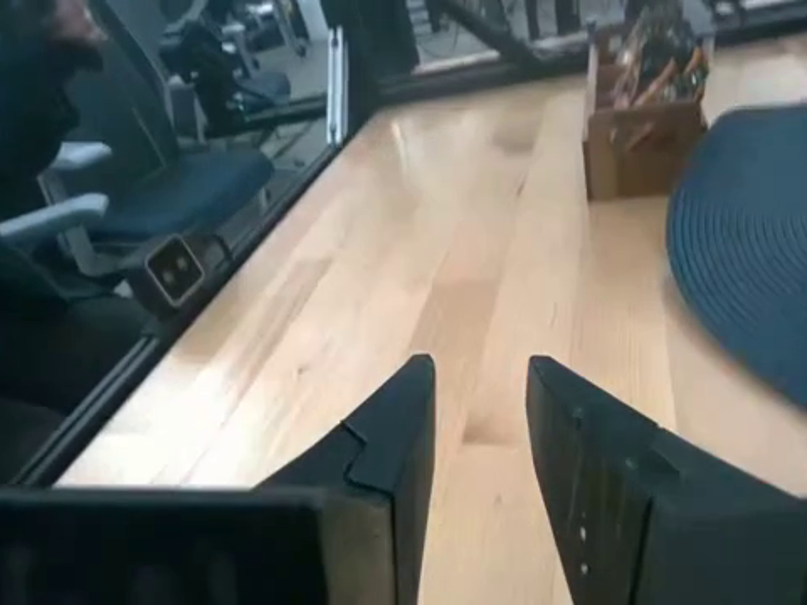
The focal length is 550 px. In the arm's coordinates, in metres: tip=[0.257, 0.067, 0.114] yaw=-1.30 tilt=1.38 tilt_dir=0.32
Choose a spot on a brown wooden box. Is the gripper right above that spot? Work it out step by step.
Brown wooden box: at (634, 160)
Spot straight below the gripper: below the picture
Error right in the picture: about 0.121 m
Error up in the picture: about 0.292 m
Picture right, in the arm's axes = (cos(yaw), sin(yaw)) = (cos(-1.30), sin(-1.30)) = (0.267, -0.964)
Picture up, in the arm's axes = (-sin(yaw), cos(yaw)) = (0.964, 0.267)
Move = error right * picture right + error up * picture up = 0.121 * (0.267, -0.964) + 0.292 * (0.964, 0.267) = (0.314, -0.039) m
Target = tip + move = (0.257, 0.067) + (0.314, -0.039) = (0.571, 0.028) m
Length of the move = sqrt(0.314^2 + (-0.039)^2) = 0.316 m
Lined up (within 0.02 m)? 0.316 >= 0.02, so no
